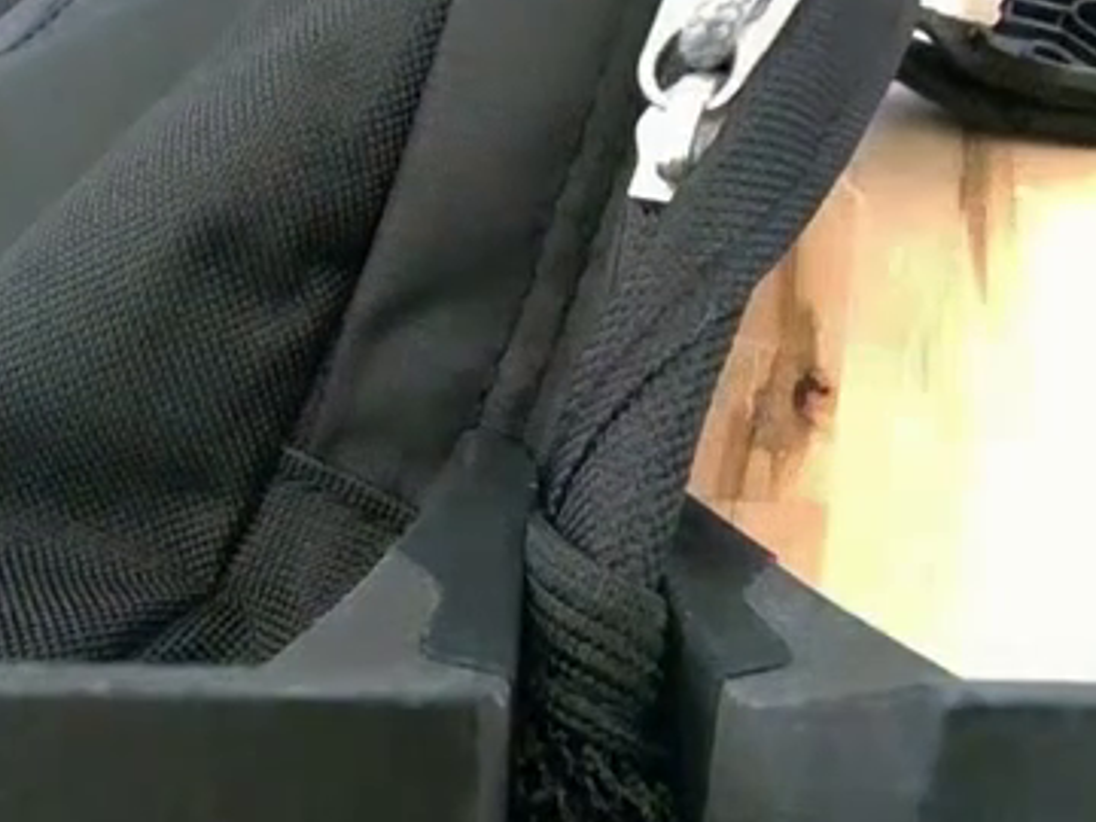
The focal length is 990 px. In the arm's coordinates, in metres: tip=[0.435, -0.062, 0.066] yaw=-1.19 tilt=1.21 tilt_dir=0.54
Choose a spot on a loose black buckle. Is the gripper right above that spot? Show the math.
Loose black buckle: at (1060, 50)
Spot straight below the gripper: (704, 733)
Gap right in the image ~ 0.093 m
Gap up in the image ~ 0.098 m
Image right, in the arm's axes = (cos(yaw), sin(yaw)) = (cos(-1.19), sin(-1.19)) = (0.372, -0.928)
Image up, in the arm's axes = (-sin(yaw), cos(yaw)) = (0.928, 0.372)
Move = gap right * image right + gap up * image up = 0.093 * (0.372, -0.928) + 0.098 * (0.928, 0.372) = (0.126, -0.050) m
Goal = tip + move = (0.435, -0.062) + (0.126, -0.050) = (0.561, -0.112) m
Distance to move = sqrt(0.126**2 + (-0.050)**2) = 0.136 m
Lined up (within 0.02 m)? 0.136 >= 0.02, so no
